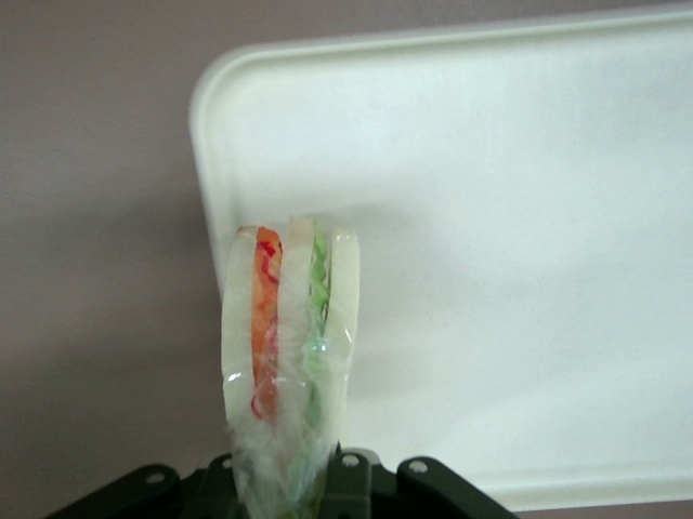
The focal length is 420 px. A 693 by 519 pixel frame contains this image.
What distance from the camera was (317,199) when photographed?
0.709 ft

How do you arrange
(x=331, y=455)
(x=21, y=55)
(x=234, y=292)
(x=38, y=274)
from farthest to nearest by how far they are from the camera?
(x=38, y=274), (x=21, y=55), (x=234, y=292), (x=331, y=455)

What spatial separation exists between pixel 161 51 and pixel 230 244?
9.8 cm

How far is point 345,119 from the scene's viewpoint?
0.21 meters

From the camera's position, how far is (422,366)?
0.782ft

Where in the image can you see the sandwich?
(288, 347)

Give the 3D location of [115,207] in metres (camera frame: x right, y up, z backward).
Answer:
(-0.122, 0.030, -0.218)

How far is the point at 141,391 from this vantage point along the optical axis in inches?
9.65

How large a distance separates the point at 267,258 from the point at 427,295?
11.2 cm

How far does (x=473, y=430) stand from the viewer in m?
0.25

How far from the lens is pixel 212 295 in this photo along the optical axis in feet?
0.76

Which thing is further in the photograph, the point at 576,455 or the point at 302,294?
the point at 576,455

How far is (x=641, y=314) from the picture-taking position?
9.14 inches

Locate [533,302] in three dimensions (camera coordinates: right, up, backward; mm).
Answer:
(101, -20, -230)

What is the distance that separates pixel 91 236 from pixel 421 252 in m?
0.18

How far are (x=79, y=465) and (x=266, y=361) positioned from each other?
218mm

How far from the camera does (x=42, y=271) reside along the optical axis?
0.745 feet

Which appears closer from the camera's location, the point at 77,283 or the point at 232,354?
the point at 232,354
